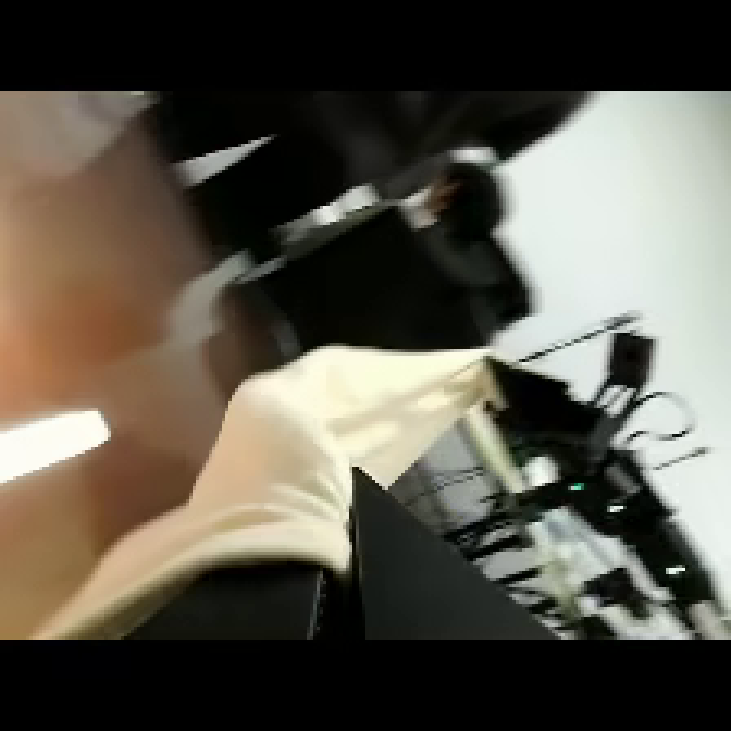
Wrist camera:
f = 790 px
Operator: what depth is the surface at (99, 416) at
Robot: 65.1cm.
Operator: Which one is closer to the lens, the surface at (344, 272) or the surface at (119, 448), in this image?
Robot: The surface at (119, 448).
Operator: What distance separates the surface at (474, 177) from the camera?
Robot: 183.3cm.
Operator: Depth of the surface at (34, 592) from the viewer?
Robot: 49.6cm.
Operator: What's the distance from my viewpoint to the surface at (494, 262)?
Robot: 189.6cm.
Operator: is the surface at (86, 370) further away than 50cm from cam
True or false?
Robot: True.
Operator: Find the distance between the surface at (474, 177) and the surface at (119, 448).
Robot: 138.2cm.
